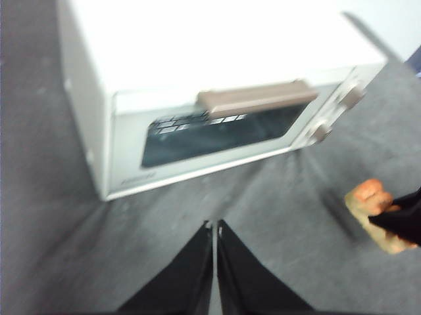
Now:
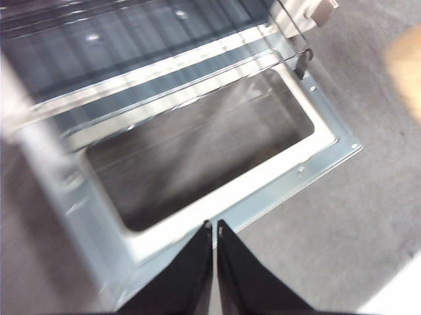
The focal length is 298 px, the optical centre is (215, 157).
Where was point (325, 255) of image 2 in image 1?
out of view
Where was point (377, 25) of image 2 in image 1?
[363, 147]
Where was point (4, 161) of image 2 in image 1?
[87, 212]
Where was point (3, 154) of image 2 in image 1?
[87, 207]
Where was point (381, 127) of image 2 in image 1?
hidden
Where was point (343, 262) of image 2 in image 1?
out of view
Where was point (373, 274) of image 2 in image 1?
out of view
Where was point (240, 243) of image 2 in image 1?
on the gripper
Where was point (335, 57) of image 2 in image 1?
[330, 166]
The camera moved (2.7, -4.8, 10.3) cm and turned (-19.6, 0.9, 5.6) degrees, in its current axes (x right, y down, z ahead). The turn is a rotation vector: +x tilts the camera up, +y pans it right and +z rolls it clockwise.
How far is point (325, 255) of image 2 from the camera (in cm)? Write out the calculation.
In image 1: out of view, so can't triangulate
Depth by eye: about 32.1 cm
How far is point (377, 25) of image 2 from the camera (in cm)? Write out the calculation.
In image 1: (363, 147)
Lens distortion: small
Without the rotation = (363, 147) rotated by (19.6, -0.9, -5.6) degrees = (362, 24)
Shift in x = 362 - 377 = -15 px
Pixels from centre = 362 - 215 = 147 px
Depth = (focal length * move right - pixels from centre * move ahead) / shift = (298 * 2.7 - 147 * 10.3) / (-15) = (804.6 - 1514.1) / (-15) = -709.5 / (-15) = 47.3 cm
